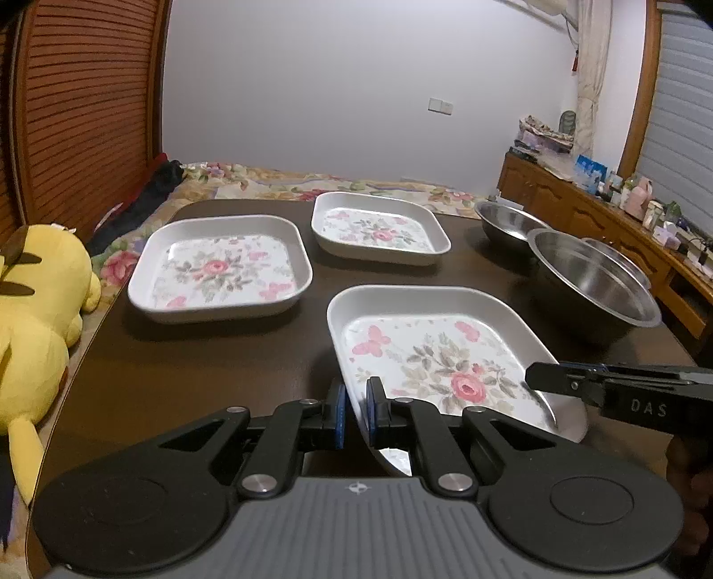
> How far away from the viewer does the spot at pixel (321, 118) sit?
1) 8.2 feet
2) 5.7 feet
2)
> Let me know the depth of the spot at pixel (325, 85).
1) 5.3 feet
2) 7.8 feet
1)
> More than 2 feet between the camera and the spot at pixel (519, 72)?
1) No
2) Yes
2)
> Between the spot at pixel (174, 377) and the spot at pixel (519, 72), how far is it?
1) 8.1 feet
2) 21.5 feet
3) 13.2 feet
1)
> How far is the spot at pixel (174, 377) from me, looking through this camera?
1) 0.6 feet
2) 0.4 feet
1)
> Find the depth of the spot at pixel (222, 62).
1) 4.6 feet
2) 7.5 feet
1)
